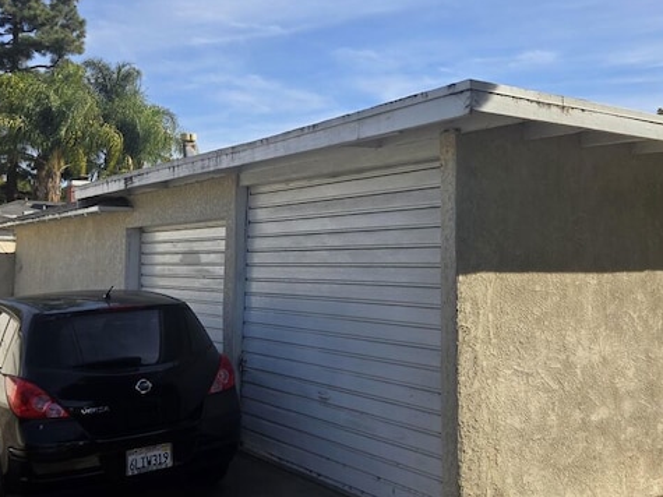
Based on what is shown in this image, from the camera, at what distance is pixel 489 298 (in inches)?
193

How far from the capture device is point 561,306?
17.3 ft

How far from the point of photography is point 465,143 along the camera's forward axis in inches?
189

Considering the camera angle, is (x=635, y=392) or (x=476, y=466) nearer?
(x=476, y=466)

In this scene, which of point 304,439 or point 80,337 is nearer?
point 80,337

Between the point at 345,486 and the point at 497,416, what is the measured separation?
1.63 metres

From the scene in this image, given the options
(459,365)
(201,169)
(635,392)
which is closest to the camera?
(459,365)

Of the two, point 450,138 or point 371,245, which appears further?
point 371,245

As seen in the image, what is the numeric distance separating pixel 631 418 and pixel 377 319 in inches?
81.3

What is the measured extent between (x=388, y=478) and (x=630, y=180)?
2.96 metres

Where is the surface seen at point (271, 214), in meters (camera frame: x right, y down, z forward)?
(-0.58, -0.33, 7.16)

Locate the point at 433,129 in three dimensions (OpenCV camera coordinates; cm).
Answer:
(69, -80, 493)

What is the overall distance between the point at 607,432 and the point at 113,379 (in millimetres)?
3583

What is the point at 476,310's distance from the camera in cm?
482

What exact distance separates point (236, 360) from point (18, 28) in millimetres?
33131

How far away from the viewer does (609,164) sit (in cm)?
561

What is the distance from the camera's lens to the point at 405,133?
5.09 meters

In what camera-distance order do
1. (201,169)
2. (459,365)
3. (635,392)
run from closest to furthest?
(459,365) < (635,392) < (201,169)

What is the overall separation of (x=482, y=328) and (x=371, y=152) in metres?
1.69

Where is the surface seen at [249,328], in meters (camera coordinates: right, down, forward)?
(-0.82, 0.80, 7.39)

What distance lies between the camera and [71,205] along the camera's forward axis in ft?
40.3

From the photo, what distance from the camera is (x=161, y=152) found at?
24933 mm

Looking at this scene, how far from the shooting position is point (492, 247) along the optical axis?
4.93 metres
